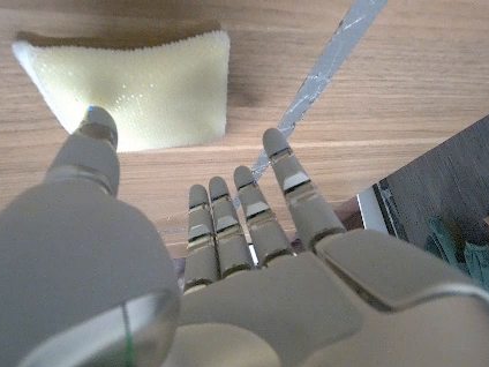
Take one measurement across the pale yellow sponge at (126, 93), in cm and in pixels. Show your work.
Real size ≈ 10.1 cm
Opposite edges: (44, 98), (226, 88)
Size in pixels = √((226 − 44)² + (98 − 88)²) = 182 px
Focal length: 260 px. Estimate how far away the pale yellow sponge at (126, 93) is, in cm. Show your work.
Distance from the camera = focal length × real size ÷ size in pixels = 260 × 10.1 ÷ 182 = 14.4 cm
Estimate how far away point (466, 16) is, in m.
0.149
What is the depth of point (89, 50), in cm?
12.7
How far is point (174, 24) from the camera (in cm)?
12.6
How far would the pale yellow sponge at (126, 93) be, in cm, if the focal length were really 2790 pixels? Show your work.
Distance from the camera = focal length × real size ÷ size in pixels = 2790 × 10.1 ÷ 182 = 154.8 cm
